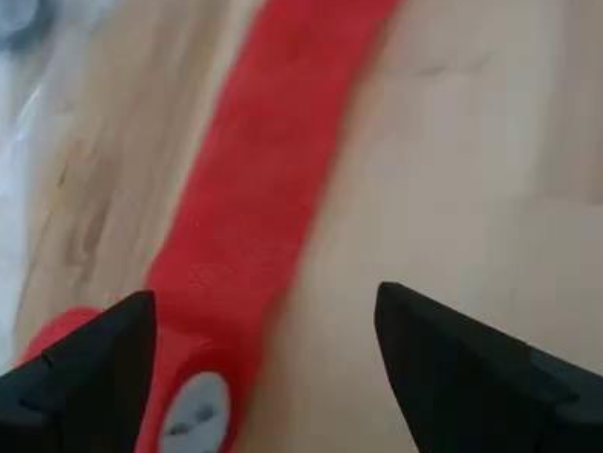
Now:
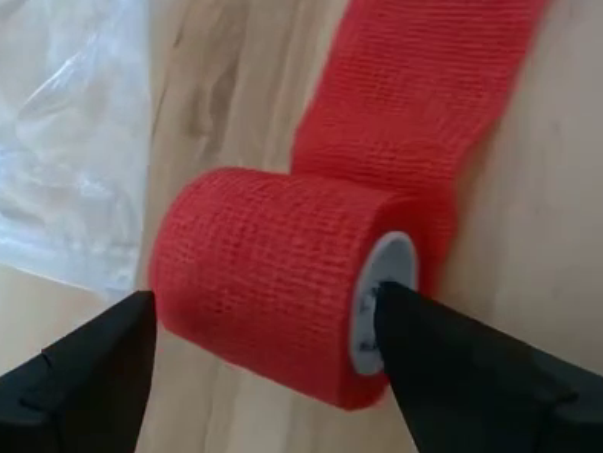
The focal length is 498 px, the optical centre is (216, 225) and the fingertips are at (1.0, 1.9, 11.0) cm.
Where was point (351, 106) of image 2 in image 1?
[189, 256]
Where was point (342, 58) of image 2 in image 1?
[185, 215]
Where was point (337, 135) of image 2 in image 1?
[178, 279]
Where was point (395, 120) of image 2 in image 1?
[219, 272]
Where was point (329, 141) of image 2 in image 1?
[172, 284]
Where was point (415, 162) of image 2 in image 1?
[232, 311]
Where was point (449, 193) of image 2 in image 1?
[255, 342]
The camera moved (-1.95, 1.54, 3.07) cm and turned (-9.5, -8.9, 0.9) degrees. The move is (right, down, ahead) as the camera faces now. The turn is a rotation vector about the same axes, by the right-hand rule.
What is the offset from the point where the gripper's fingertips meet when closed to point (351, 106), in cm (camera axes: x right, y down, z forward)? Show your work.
Match in image 1: (189, 256)
Lens distortion: small
With the camera's turn undone = (189, 256) rotated by (9.5, 8.9, -0.9) degrees = (267, 173)
Shift in x = 267 - 351 = -84 px
Pixels from centre = 267 - 216 = 51 px
Depth = (focal length × move right - pixels from centre × move ahead) / shift = (498 × (-1.95) - 51 × 3.07) / (-84) = (-971.1 - 156.57) / (-84) = -1127.67 / (-84) = 13.4 cm
Right of the camera = (x - centre x) × depth / focal length = (351 - 216) × 13.4 / 498 = 3.6 cm
Down from the camera = (y - centre y) × depth / focal length = (106 - 225) × 13.4 / 498 = -3.2 cm
Offset = (right, down, depth) - fingertips = (3.6, -3.2, 13.4) - (1.0, 1.9, 11.0) = (2.6, -5.1, 2.4) cm
Between the fingers? no
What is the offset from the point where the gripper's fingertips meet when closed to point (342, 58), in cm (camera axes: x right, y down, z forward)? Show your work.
Match in image 1: (185, 215)
Lens distortion: small
With the camera's turn undone = (185, 215) rotated by (9.5, 8.9, -0.9) degrees = (262, 131)
Shift in x = 262 - 342 = -80 px
Pixels from centre = 262 - 216 = 46 px
Depth = (focal length × move right - pixels from centre × move ahead) / shift = (498 × (-1.95) - 46 × 3.07) / (-80) = (-971.1 - 141.22) / (-80) = -1112.32 / (-80) = 13.9 cm
Right of the camera = (x - centre x) × depth / focal length = (342 - 216) × 13.9 / 498 = 3.5 cm
Down from the camera = (y - centre y) × depth / focal length = (58 - 225) × 13.9 / 498 = -4.7 cm
Offset = (right, down, depth) - fingertips = (3.5, -4.7, 13.9) - (1.0, 1.9, 11.0) = (2.5, -6.6, 2.9) cm
Between the fingers? no
